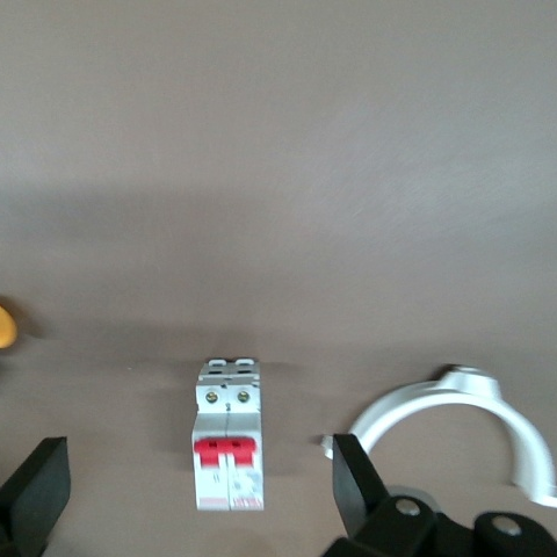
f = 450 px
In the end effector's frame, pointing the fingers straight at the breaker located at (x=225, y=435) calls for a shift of 0.9 cm to the right and 2.8 cm down.
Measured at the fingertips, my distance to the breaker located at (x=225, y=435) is 7.2 cm.
